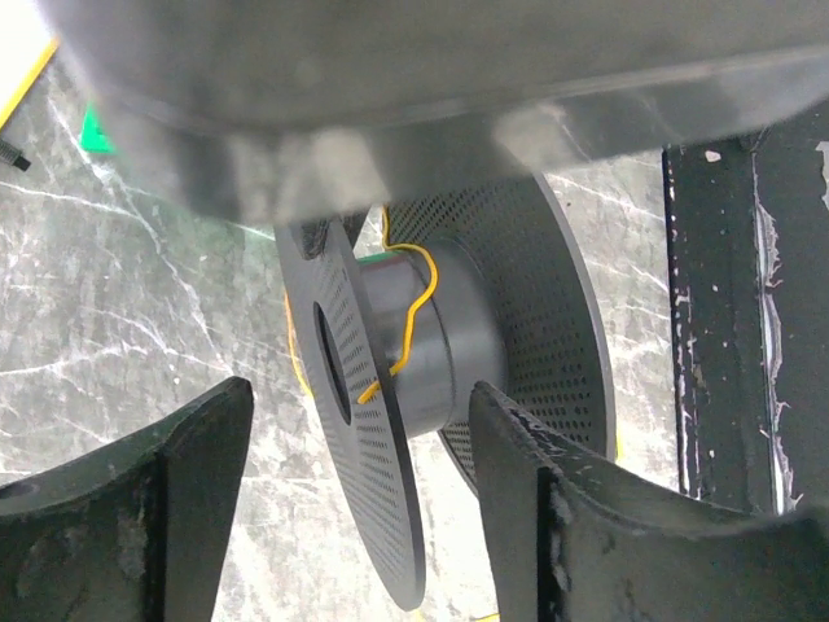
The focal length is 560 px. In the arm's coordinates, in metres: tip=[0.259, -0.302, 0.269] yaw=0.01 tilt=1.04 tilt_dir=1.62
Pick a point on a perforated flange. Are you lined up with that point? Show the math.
Perforated flange: at (501, 217)
Where the gripper would land, going straight down: (360, 380)
Gap right in the picture: about 0.046 m
Gap up in the picture: about 0.062 m
Picture right, in the arm's axes = (cos(yaw), sin(yaw)) = (cos(0.01), sin(0.01)) = (1.000, 0.010)
Picture up, in the arm's axes = (-sin(yaw), cos(yaw)) = (-0.010, 1.000)
Move = gap right * picture right + gap up * picture up = 0.046 * (1.000, 0.010) + 0.062 * (-0.010, 1.000) = (0.045, 0.062) m
New position = tip + move = (0.259, -0.302) + (0.045, 0.062) = (0.304, -0.240) m
Length of the move = sqrt(0.045^2 + 0.062^2) = 0.077 m
Lined up (within 0.02 m)? 0.077 >= 0.02, so no
